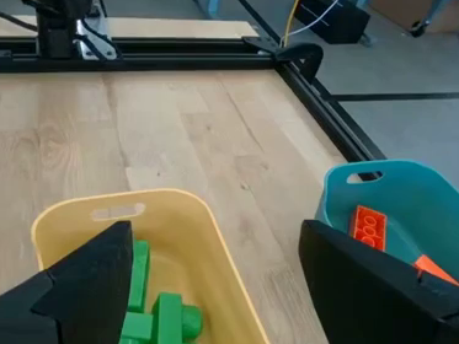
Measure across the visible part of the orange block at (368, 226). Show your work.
Real size ≈ 3.4 cm
Opposite edges: (352, 221), (384, 232)
Size in the image = √((384 - 352)² + (232 - 221)²) = 34 px
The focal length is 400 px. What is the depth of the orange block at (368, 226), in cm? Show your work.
Depth = focal length × real size / size in the image = 400 × 3.4 / 34 = 40.0 cm
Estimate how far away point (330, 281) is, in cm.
8.7
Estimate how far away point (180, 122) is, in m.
0.537
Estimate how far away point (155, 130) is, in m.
0.517
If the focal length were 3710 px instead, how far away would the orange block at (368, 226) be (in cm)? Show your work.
Depth = focal length × real size / size in the image = 3710 × 3.4 / 34 = 371.0 cm
